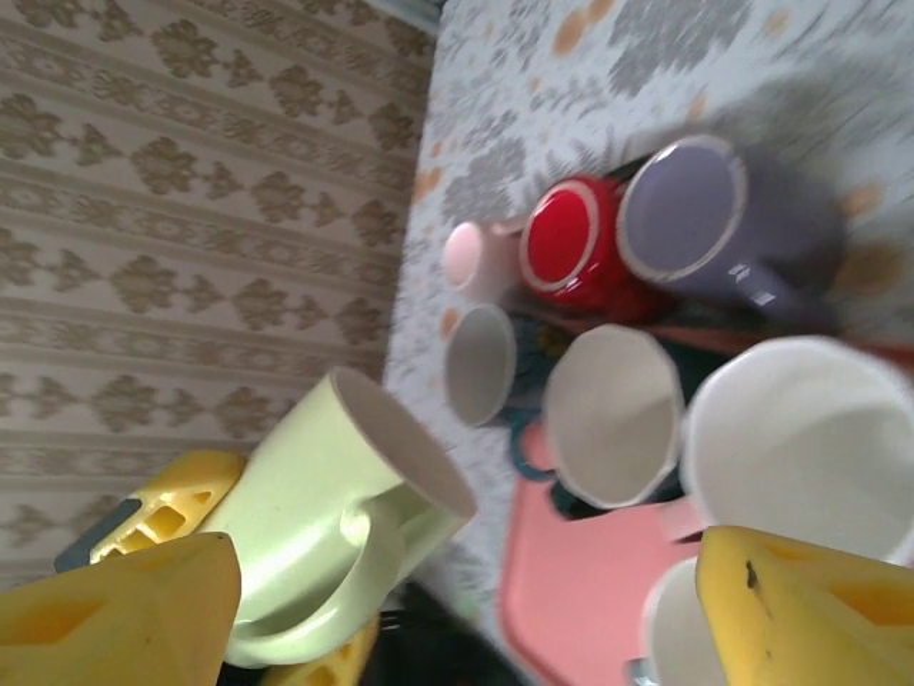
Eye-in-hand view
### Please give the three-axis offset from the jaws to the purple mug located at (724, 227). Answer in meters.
Looks like 0.121 m to the right, 0.012 m up and 0.181 m forward.

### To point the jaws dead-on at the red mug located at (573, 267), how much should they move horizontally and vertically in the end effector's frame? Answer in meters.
The in-plane displacement from the gripper axis to the red mug located at (573, 267) amounts to 0.068 m to the right and 0.030 m down.

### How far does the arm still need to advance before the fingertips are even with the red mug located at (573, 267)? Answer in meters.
Approx. 0.253 m.

